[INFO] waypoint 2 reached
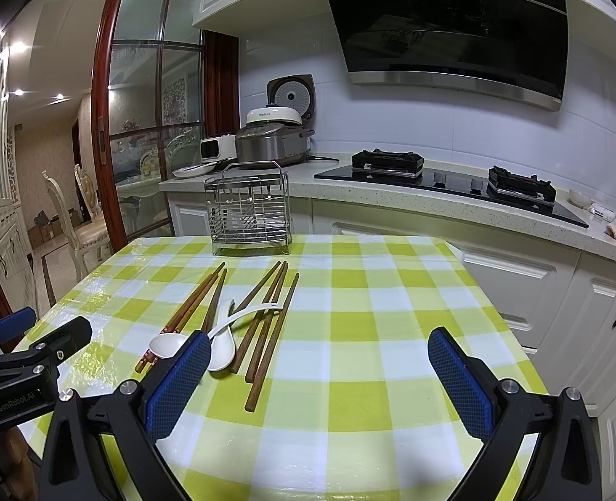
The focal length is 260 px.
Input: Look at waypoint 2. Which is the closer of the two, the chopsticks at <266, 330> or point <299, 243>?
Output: The chopsticks at <266, 330>
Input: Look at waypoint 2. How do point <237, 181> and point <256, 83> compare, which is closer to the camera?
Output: Point <237, 181>
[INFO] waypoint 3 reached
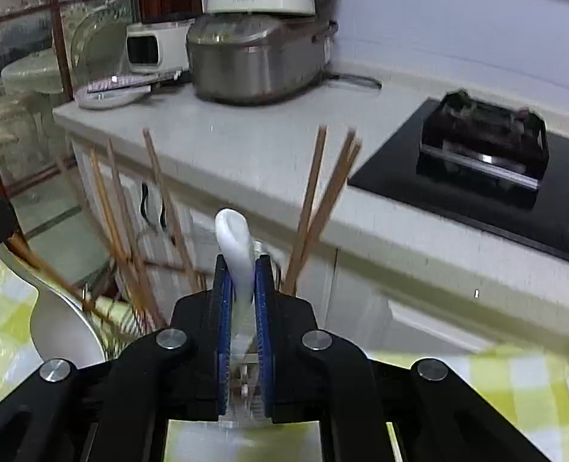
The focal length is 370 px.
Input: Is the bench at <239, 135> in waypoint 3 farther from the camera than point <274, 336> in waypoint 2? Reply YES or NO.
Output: YES
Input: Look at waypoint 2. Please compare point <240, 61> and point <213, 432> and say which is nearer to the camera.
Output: Point <213, 432>
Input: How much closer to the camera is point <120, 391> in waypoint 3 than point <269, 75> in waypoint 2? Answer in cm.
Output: 111.7 centimetres
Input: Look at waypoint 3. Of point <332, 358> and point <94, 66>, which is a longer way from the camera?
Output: Point <94, 66>
